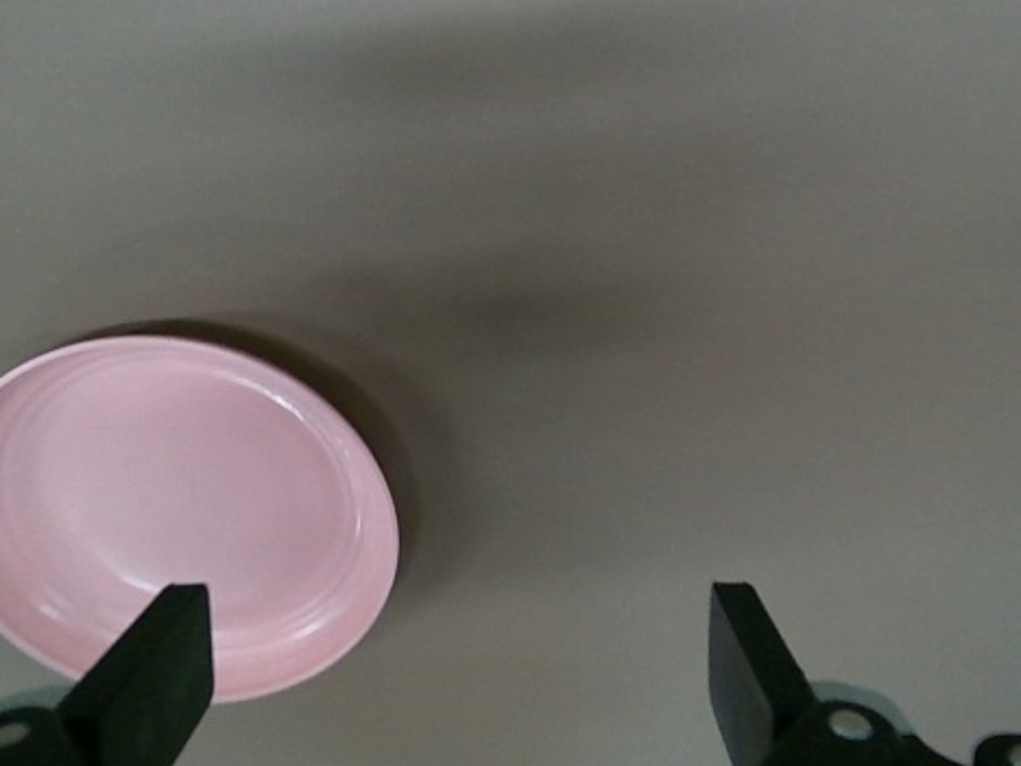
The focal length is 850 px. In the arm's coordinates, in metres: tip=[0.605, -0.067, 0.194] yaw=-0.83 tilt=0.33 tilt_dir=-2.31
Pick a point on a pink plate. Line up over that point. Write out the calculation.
Pink plate: at (162, 513)
Spot straight below the gripper: (472, 232)
Error right in the picture ≈ -0.151 m
Error up in the picture ≈ -0.131 m
Picture right, in the arm's axes = (cos(yaw), sin(yaw)) = (cos(-0.83), sin(-0.83)) = (0.675, -0.738)
Picture up, in the arm's axes = (-sin(yaw), cos(yaw)) = (0.738, 0.675)
Move = error right · picture right + error up · picture up = -0.151 · (0.675, -0.738) + (-0.131) · (0.738, 0.675) = (-0.199, 0.023) m
Target = tip + move = (0.605, -0.067) + (-0.199, 0.023) = (0.406, -0.044) m
Length of the move = √((-0.199)² + 0.023²) = 0.200 m
Already lined up (within 0.02 m)? 0.200 ≥ 0.02, so no
